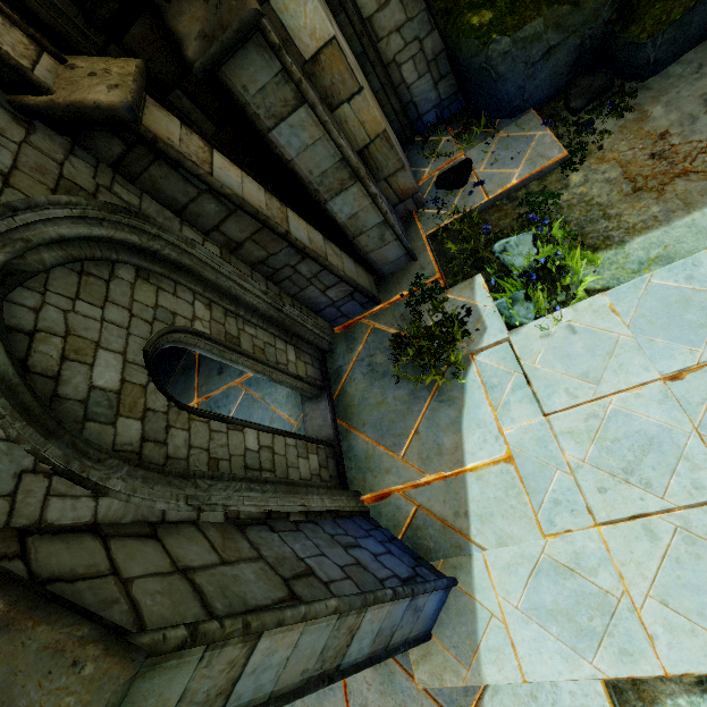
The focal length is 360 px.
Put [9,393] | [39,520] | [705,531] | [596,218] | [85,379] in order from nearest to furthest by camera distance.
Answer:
[39,520] < [9,393] < [85,379] < [705,531] < [596,218]

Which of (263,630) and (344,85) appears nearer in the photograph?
(263,630)

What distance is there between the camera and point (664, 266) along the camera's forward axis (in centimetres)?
422

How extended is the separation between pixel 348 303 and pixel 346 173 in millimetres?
1912

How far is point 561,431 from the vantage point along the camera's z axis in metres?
3.99

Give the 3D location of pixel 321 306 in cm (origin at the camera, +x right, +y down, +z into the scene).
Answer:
(-50, -73, 573)

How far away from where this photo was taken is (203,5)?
3.22m

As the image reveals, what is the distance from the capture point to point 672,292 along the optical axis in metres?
3.93

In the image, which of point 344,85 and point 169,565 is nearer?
point 169,565

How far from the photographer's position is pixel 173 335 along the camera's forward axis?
12.0 feet

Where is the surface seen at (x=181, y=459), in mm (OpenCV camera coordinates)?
(-1481, 910, 3119)

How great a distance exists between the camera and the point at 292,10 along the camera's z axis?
376cm

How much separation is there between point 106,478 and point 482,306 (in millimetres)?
4503

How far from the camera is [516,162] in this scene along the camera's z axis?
5.54m

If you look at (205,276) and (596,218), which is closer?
(205,276)

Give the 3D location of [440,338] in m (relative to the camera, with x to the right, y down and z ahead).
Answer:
(1.17, -0.19, 4.84)

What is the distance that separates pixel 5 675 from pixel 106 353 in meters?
2.12

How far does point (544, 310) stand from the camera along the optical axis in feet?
15.2

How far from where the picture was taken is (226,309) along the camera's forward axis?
4.45 m

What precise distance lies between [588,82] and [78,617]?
778cm

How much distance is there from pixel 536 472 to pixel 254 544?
3.04 m

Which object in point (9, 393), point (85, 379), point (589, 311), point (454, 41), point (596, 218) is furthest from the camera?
point (454, 41)

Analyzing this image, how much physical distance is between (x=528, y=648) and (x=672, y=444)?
2.42 meters
